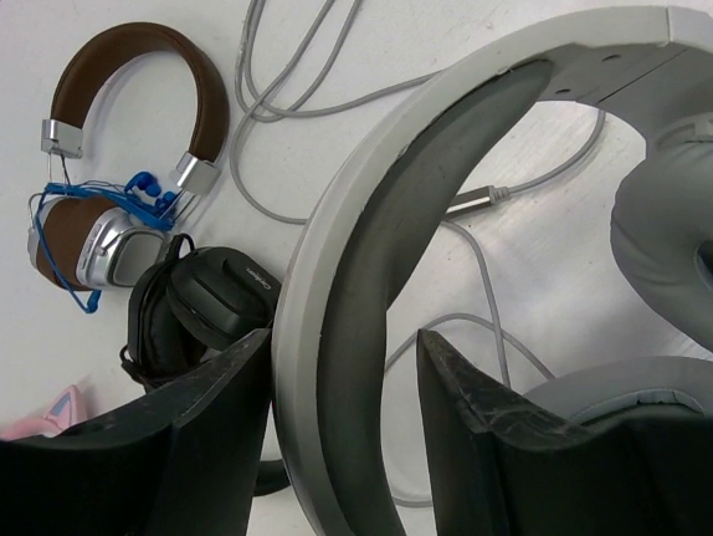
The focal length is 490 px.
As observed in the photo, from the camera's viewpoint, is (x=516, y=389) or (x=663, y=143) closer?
(x=663, y=143)

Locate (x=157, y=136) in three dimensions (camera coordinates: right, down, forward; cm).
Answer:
(-16.9, -11.2, 41.8)

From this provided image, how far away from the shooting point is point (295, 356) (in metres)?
0.107

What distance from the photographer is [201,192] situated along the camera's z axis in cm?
38.3

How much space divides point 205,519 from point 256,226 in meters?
0.312

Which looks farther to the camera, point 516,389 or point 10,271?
point 10,271

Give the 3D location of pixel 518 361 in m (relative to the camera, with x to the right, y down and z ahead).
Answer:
(0.105, 0.060, 0.311)

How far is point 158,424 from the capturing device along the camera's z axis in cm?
7.7

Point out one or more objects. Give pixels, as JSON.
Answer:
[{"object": "thin grey cable", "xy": [303, 97]}]

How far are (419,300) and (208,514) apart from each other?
0.259 m

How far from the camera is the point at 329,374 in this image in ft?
0.374

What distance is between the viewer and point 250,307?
0.315 meters

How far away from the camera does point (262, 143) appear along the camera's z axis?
1.247ft

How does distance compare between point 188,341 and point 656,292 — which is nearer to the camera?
point 656,292

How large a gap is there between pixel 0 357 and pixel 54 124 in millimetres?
269

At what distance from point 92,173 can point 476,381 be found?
454mm

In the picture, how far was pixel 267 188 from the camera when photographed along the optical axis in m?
0.380

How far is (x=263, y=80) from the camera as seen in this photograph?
37.9 cm
